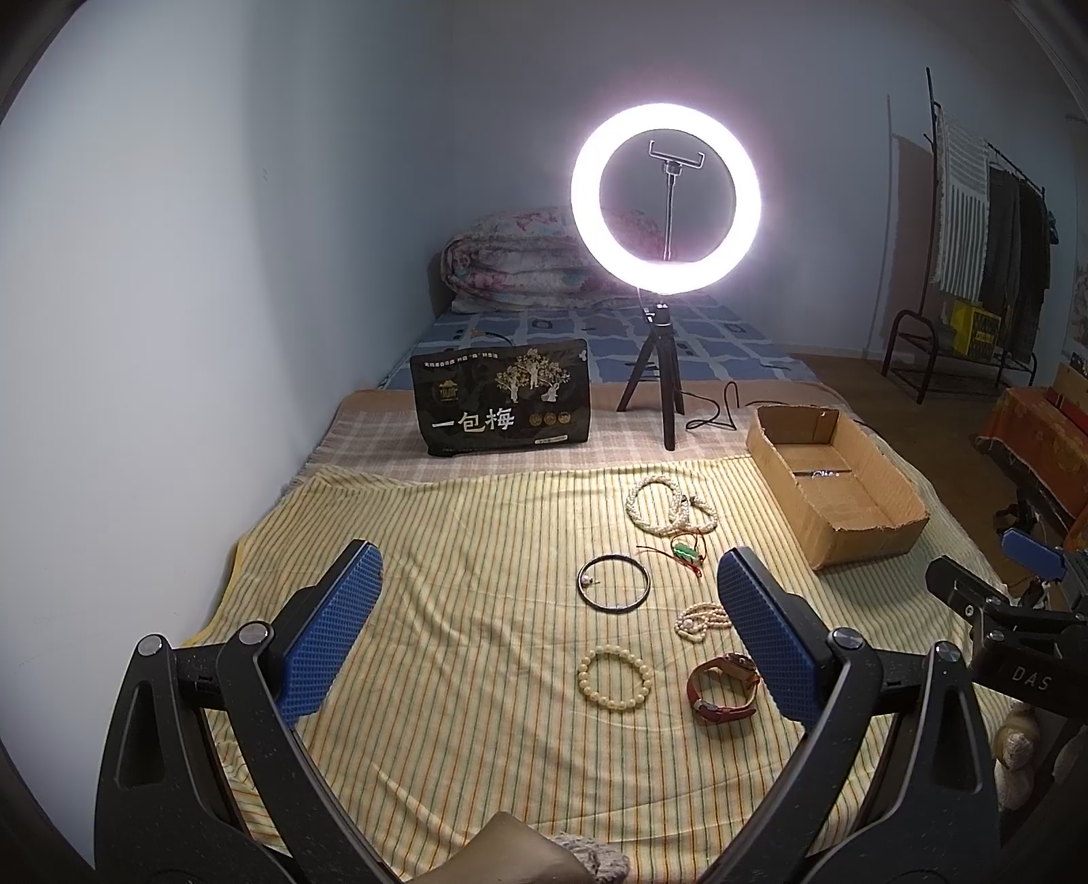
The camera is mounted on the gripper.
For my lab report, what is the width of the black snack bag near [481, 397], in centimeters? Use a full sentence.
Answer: The estimated width of the black snack bag near [481, 397] is 14.0 cm.
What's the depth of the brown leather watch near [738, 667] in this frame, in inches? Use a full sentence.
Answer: From the viewpoint of this photo, the brown leather watch near [738, 667] is 10.6 in away.
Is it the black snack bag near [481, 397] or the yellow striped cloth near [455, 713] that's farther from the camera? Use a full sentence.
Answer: Depth comparison of the black snack bag near [481, 397] and the yellow striped cloth near [455, 713]: the farther is the black snack bag.
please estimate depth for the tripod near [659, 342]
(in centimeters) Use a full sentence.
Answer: The camera sees the tripod near [659, 342] at a depth of 56.5 cm.
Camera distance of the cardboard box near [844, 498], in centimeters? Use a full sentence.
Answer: Seen from the camera, the cardboard box near [844, 498] lies at a depth of 44.0 cm.
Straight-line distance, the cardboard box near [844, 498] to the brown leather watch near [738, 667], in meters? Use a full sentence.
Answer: The cardboard box near [844, 498] and the brown leather watch near [738, 667] sit about 0.308 m from each other.
